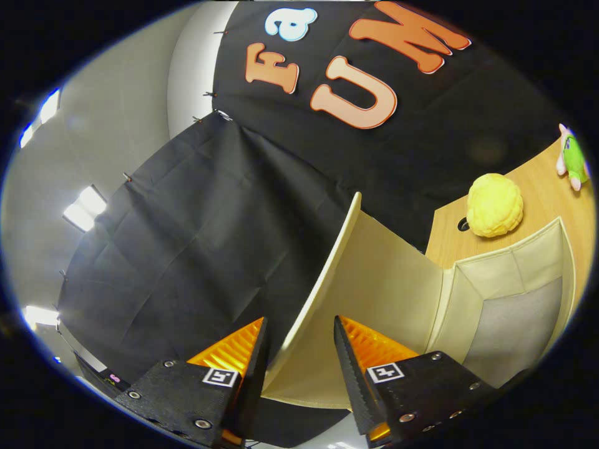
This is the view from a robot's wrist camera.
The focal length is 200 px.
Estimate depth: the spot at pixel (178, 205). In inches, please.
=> 34 inches
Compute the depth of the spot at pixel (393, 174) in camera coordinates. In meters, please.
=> 0.76 meters
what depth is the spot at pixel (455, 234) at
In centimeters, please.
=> 50 centimeters
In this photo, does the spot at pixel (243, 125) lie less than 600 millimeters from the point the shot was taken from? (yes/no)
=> no
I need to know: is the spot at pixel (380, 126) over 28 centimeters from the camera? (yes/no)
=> yes
